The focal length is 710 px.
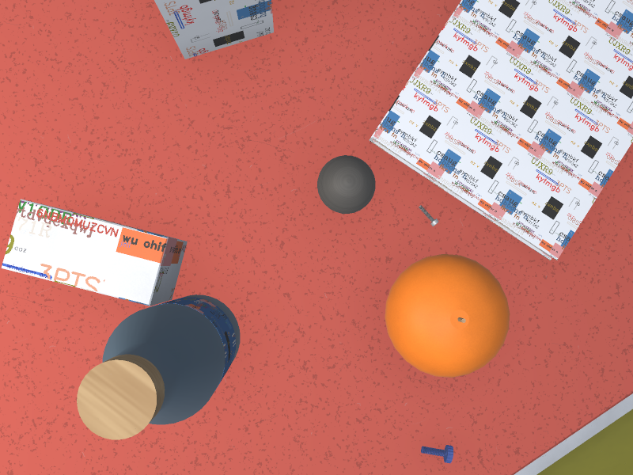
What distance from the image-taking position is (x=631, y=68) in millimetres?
505

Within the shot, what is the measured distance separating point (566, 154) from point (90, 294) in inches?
13.65

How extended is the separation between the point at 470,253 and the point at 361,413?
0.450 ft

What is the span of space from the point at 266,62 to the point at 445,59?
12.6 cm

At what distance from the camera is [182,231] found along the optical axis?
503mm

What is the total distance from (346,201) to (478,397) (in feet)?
0.556

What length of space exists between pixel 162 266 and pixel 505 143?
24.9cm

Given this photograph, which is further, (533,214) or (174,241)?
(533,214)

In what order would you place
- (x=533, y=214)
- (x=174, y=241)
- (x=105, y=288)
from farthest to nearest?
1. (x=533, y=214)
2. (x=174, y=241)
3. (x=105, y=288)

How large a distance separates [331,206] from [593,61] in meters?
0.214

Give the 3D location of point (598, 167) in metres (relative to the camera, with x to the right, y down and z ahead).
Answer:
(0.198, -0.049, 0.501)

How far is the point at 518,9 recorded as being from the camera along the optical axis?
50.4 centimetres

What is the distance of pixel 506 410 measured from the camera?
0.507 metres

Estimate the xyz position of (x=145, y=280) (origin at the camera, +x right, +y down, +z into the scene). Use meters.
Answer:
(-0.101, 0.025, 0.422)

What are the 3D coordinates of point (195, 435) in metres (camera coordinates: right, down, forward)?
(-0.085, 0.138, 0.498)

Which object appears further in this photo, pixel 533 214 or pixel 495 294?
pixel 533 214

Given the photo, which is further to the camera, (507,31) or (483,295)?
(507,31)

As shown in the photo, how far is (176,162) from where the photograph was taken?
0.505 metres

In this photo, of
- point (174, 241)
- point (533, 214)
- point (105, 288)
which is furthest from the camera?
point (533, 214)

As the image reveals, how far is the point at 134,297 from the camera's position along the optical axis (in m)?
0.422

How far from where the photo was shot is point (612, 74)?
0.504 m

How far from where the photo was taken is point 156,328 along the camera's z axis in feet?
1.112

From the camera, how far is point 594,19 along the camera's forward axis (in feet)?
1.658
